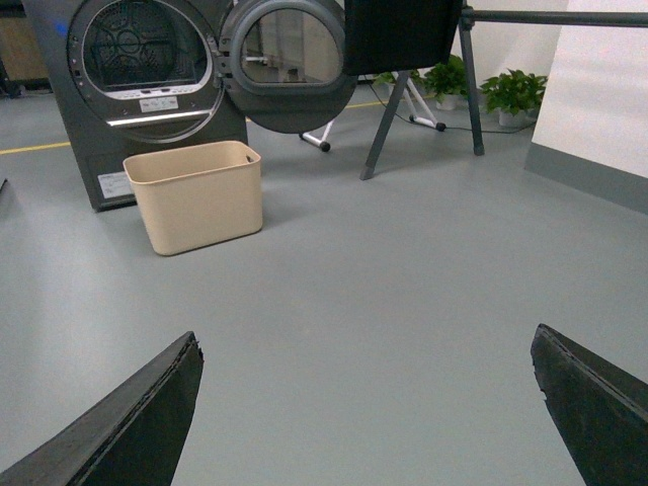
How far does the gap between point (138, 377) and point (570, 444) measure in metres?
0.092

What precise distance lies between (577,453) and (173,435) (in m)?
0.086

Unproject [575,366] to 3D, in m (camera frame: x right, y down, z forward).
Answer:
(0.053, 0.025, 0.084)

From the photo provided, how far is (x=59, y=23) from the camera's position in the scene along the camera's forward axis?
1122mm

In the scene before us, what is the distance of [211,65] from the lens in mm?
1343

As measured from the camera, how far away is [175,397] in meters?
0.085

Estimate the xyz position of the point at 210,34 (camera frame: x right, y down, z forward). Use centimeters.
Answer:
(-37.1, -69.2, 129.8)

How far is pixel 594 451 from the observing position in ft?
0.263

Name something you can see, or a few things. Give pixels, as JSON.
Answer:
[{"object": "hamper", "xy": [194, 195]}]

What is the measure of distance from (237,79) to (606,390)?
1443 millimetres

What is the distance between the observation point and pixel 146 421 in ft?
0.245

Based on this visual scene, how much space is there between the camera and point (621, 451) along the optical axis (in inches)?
2.90

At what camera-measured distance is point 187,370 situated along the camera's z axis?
0.091m

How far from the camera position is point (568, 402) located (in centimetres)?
8.6
